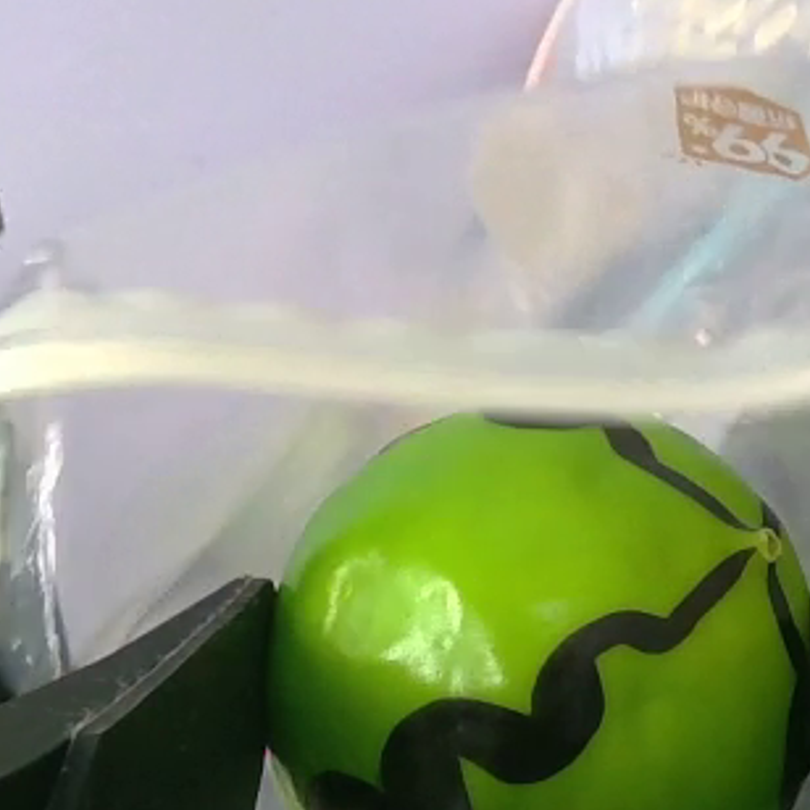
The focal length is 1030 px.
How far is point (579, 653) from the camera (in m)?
0.112
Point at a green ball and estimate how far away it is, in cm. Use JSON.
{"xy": [529, 685], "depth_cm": 11.1}
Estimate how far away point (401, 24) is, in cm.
71.8
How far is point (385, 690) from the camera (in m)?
0.115
